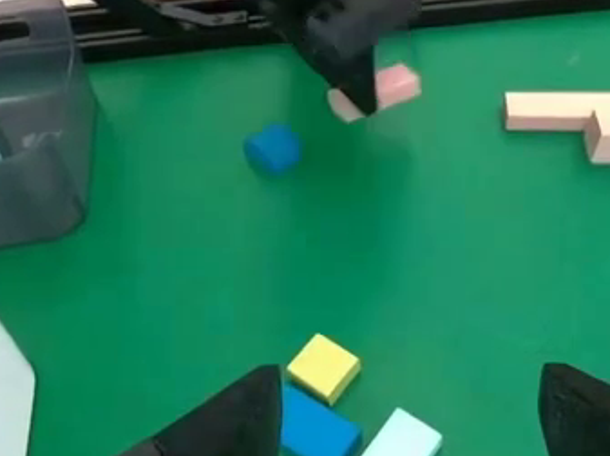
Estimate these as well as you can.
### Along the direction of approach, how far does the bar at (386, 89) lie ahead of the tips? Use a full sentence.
The remaining forward travel before the fingers are even with the bar at (386, 89) is 35.6 cm.

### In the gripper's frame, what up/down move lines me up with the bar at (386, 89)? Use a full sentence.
The TCP, moving up or down in the gripper's own frame to center on the bar at (386, 89), needs to go 4.1 cm up.

